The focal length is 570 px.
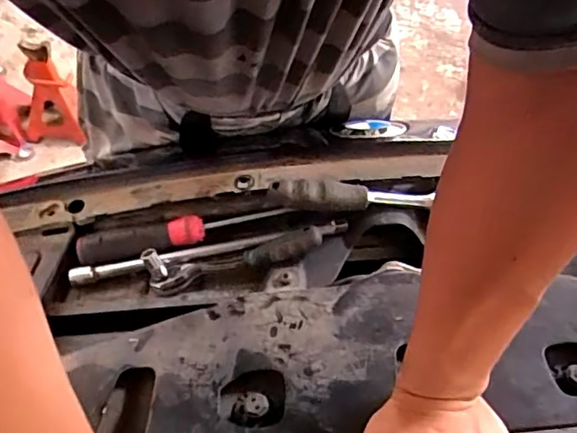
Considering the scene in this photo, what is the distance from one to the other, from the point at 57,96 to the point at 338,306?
1544 mm

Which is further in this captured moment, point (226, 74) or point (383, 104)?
point (383, 104)

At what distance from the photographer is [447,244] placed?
27.2 centimetres

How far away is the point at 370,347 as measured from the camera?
1.412 ft

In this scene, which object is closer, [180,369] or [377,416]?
[377,416]

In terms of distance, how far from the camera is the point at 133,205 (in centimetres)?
55.1

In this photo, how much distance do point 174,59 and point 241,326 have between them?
205 mm

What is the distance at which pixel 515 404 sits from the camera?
39.2cm

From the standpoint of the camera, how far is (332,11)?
339mm

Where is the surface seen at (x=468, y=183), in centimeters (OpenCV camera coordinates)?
(8.0, -1.4, 24.8)

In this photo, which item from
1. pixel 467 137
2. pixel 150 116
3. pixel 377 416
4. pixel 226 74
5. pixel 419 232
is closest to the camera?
pixel 467 137

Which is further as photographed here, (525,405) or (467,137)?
(525,405)

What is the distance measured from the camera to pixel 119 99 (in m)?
0.597

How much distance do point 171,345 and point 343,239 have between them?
17.7cm

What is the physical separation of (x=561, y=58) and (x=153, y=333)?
36.2cm

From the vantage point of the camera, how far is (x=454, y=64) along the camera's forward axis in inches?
74.99

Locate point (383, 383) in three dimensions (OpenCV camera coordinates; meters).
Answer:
(0.070, 0.123, 0.412)

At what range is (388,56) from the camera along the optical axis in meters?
0.624

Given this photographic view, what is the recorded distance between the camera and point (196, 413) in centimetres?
40.2

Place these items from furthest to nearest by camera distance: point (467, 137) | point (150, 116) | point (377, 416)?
point (150, 116) → point (377, 416) → point (467, 137)

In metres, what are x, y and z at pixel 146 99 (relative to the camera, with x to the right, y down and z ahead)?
(-0.138, -0.113, 0.583)

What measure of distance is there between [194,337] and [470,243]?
259mm

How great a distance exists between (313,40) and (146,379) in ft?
0.883
